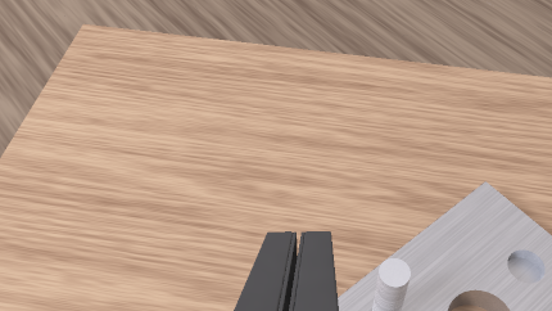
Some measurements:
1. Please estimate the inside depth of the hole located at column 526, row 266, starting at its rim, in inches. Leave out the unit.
0.3
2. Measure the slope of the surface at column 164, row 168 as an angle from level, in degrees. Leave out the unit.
0
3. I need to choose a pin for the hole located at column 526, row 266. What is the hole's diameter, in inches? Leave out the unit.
0.6
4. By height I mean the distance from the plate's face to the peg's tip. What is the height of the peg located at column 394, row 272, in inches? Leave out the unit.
1.4
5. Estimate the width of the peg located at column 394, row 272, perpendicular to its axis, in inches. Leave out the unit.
0.5
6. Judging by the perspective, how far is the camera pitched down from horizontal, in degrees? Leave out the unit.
52
